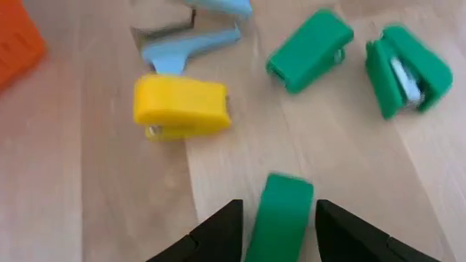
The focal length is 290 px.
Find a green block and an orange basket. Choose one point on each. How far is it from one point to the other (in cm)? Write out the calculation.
Green block: pixel (283, 212), depth: about 10.3 cm
Orange basket: pixel (4, 41), depth: about 12.8 cm
Difference in the image plane: about 14.3 cm
Depth difference = 12.8 - 10.3 = 2.5 cm
Distance = sqrt(difference in the image plane^2 + depth difference^2) = sqrt(14.3^2 + 2.5^2) = 14.5 cm
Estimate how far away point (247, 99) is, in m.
0.136
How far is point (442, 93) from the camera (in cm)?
11.5
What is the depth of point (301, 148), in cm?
12.6
